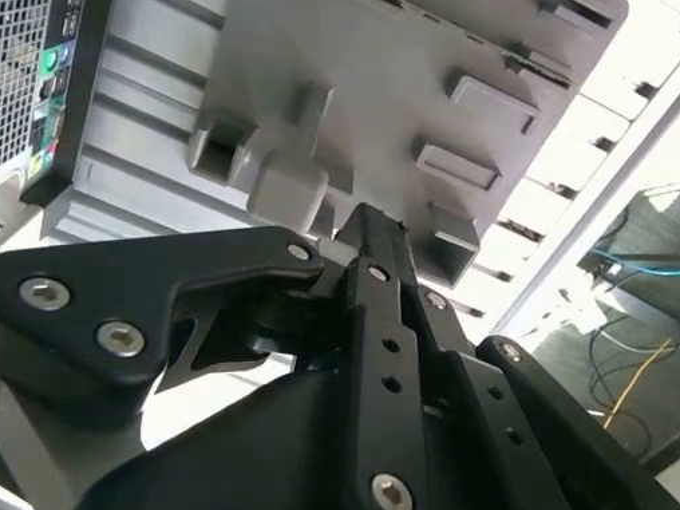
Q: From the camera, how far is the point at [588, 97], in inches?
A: 13.4 inches or so.
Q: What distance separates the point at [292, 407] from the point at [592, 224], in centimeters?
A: That's roughly 36.2 centimeters.
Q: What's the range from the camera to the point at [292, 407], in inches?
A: About 3.2 inches from the camera.
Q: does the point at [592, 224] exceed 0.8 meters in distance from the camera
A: Nope
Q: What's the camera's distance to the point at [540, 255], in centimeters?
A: Depth: 40.2 centimeters.
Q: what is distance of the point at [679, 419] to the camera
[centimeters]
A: Looks like 160.5 centimeters.
